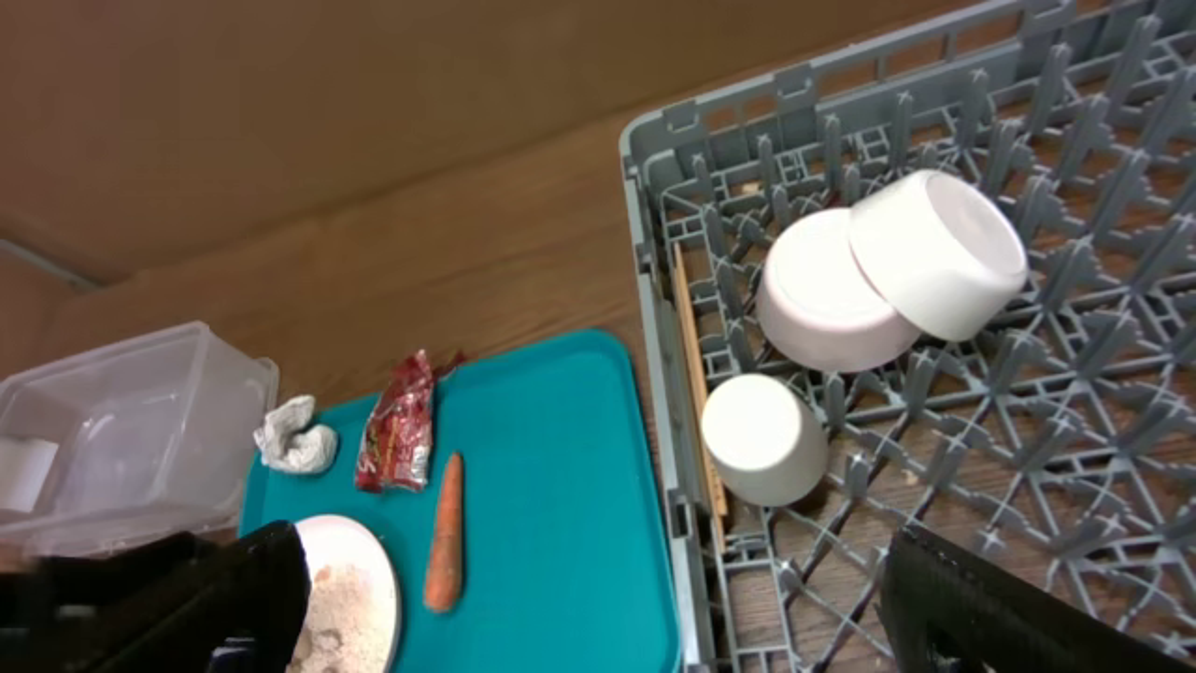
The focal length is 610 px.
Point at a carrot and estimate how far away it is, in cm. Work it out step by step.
Position in the image: (441, 587)
Edge pixels: (439, 612), (459, 454)
Apparent size = √((459 − 439)² + (612 − 454)²) = 159 px
True size ≈ 13.0 cm
Depth = focal length × true size ÷ apparent size = 610 × 13.0 ÷ 159 = 49.9 cm
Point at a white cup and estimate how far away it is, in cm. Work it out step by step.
Position in the image: (761, 430)
Edge pixels: (717, 462), (812, 415)
Apparent size = √((812 − 717)² + (462 − 415)²) = 106 px
True size ≈ 6.1 cm
Depth = focal length × true size ÷ apparent size = 610 × 6.1 ÷ 106 = 35.1 cm
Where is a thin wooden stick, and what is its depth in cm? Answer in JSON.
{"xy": [696, 367], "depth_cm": 48.8}
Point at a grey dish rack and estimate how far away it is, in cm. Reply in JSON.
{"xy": [1019, 430], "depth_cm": 39.8}
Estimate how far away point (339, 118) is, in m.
0.68
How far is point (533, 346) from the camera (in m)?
0.56
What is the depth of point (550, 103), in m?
0.68
